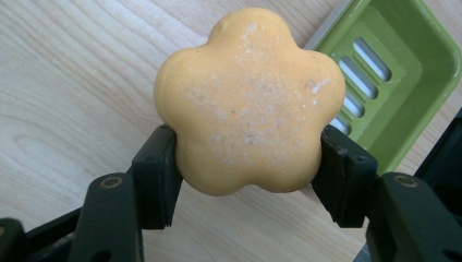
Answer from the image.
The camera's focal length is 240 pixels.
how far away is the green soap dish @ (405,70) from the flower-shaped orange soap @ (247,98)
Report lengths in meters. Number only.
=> 0.174
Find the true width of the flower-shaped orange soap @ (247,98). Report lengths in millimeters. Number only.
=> 60
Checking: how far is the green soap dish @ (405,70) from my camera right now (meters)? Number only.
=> 0.180
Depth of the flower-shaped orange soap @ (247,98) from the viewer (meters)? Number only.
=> 0.070
